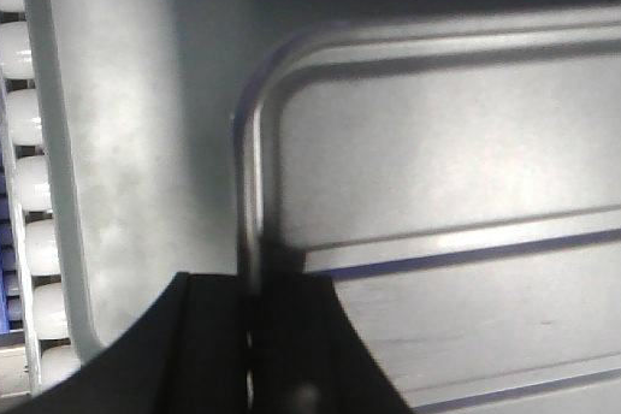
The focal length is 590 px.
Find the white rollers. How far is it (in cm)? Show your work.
Pixel: (19, 119)
Endpoints: (8, 120), (39, 117)
Size in pixels = √((39 - 8)² + (120 - 117)²) = 31 px
True size ≈ 1.5 cm
Depth = focal length × true size / size in pixels = 590 × 1.5 / 31 = 28.5 cm
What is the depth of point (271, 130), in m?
0.118
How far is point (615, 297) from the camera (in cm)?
14.9
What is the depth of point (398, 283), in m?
0.135
